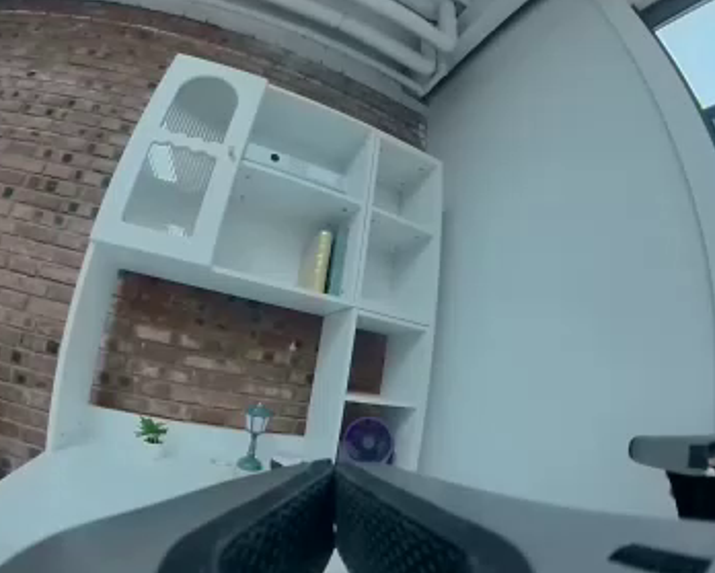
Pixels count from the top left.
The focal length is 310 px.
How far away from the viewer does the surface at (527, 52) sit?
=> about 117.9 centimetres
What distance separates the surface at (81, 206) from the camera?
=> about 84.7 centimetres
Tell me how far into the scene the surface at (547, 218) sits, measured from the camera.
=> about 96.9 centimetres
Can you tell how far the surface at (448, 185) is from the camera?
=> about 147.3 centimetres
Tell me how far it is between the surface at (243, 315) and the surface at (547, 218).
=> about 110.3 centimetres
